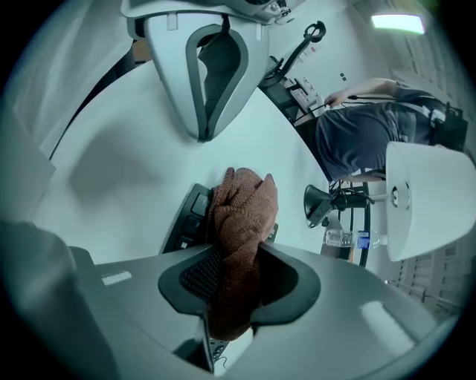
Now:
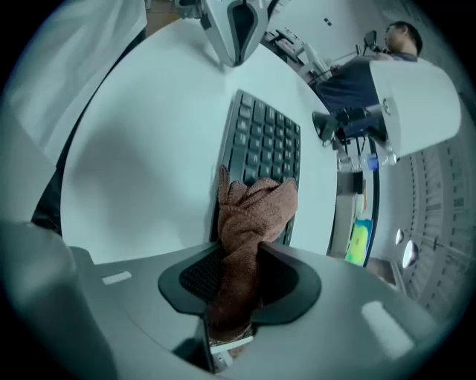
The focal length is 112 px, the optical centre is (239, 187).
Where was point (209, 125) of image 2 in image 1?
[147, 231]
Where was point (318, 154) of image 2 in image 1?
[300, 238]
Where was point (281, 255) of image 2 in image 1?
on the gripper
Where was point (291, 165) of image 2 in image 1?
hidden
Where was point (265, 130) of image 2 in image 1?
hidden
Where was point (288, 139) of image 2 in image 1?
hidden
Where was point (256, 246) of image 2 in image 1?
on the gripper
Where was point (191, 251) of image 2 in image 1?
on the gripper
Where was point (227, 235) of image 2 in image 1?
on the gripper
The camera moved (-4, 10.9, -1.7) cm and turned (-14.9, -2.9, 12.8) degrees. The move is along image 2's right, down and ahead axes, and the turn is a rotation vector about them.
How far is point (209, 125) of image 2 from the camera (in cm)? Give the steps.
In image 1: (147, 231)
Lens distortion: too large to triangulate
Estimated depth ~ 12.0 cm
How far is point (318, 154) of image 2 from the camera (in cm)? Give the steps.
In image 1: (300, 238)
Lens distortion: too large to triangulate
Estimated depth ~ 25.3 cm
